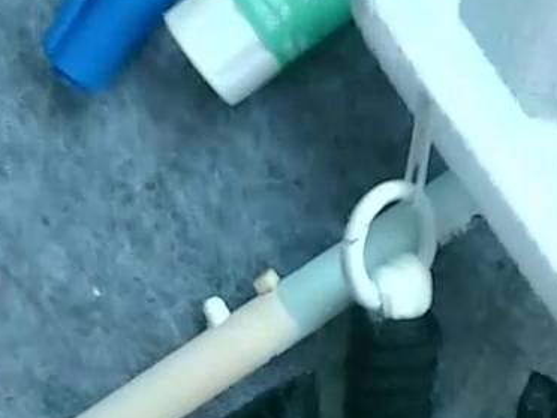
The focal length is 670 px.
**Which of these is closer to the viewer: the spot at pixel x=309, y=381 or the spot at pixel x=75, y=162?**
spot at pixel x=309, y=381

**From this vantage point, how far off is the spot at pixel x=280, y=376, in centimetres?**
14.3

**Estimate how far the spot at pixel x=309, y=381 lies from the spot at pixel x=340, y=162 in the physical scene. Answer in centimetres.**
4.5

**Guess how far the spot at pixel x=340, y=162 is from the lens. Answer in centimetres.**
14.1

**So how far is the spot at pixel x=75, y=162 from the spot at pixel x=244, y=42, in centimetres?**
4.6

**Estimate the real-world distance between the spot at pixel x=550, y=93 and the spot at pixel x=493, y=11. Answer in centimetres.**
2.0

